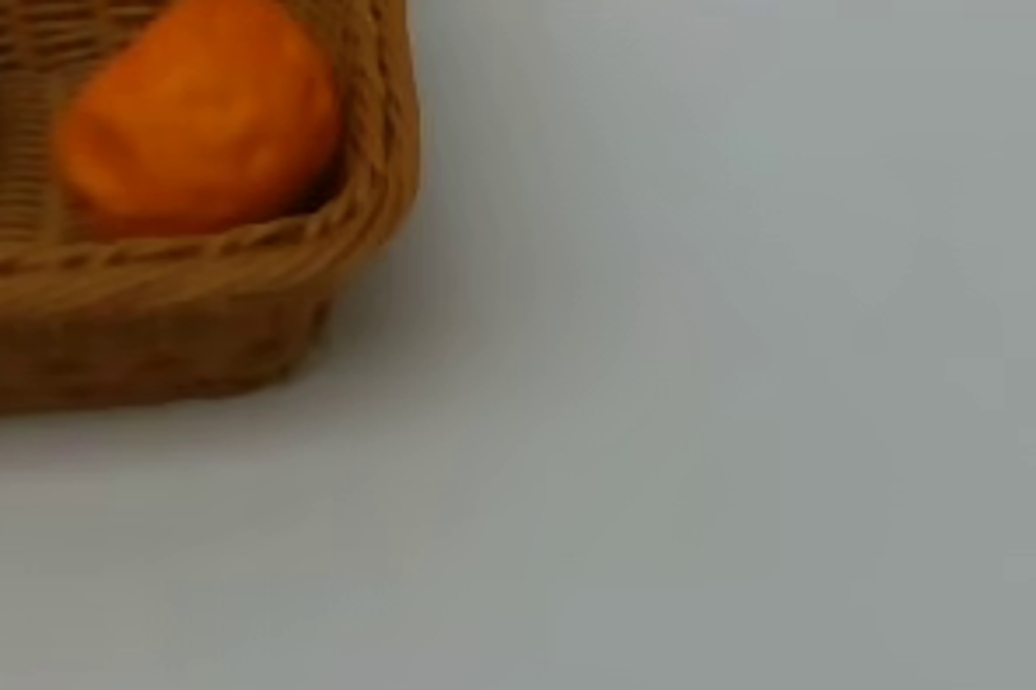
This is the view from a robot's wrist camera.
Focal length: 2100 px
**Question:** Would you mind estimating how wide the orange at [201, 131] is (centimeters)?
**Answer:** Approx. 7.2 cm.

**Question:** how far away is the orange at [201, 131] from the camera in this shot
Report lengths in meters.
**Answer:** Approx. 0.514 m.

